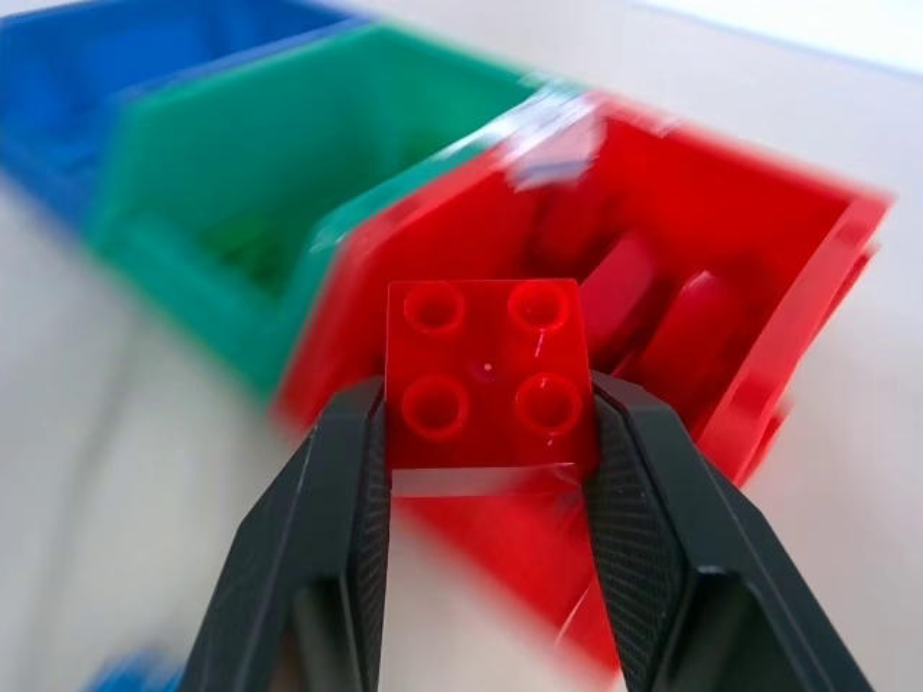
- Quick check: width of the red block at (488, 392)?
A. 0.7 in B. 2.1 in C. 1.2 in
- C. 1.2 in
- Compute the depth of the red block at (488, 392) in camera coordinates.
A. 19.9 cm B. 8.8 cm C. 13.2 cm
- B. 8.8 cm
